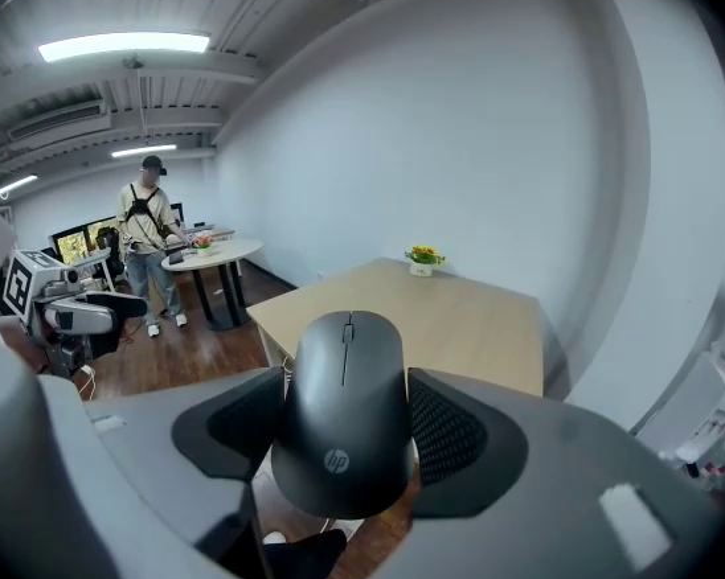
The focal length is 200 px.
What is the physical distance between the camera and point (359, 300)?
2.802 ft

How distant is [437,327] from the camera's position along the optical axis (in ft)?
2.260

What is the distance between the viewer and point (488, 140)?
29.71 inches

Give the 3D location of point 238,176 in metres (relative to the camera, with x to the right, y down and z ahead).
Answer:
(-2.000, -1.821, 2.600)

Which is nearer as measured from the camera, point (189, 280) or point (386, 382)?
point (386, 382)

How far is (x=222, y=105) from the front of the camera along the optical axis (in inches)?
85.23

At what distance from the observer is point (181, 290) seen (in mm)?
2397

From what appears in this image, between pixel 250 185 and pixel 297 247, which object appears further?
pixel 250 185

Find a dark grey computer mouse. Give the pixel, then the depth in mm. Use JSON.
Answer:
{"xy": [347, 409], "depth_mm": 79}

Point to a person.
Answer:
[147, 237]

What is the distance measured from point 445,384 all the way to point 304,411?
0.201ft

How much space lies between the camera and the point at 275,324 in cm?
68.2

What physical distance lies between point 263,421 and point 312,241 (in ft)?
6.274

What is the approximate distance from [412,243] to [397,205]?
0.864 ft

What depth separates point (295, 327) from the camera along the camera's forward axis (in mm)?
673

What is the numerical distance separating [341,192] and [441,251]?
0.882m

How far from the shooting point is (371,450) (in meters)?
0.071

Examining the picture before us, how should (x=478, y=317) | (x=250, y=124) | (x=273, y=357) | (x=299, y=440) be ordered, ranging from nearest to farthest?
(x=299, y=440) → (x=478, y=317) → (x=273, y=357) → (x=250, y=124)

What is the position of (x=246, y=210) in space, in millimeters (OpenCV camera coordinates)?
(-1814, -1223, 2697)
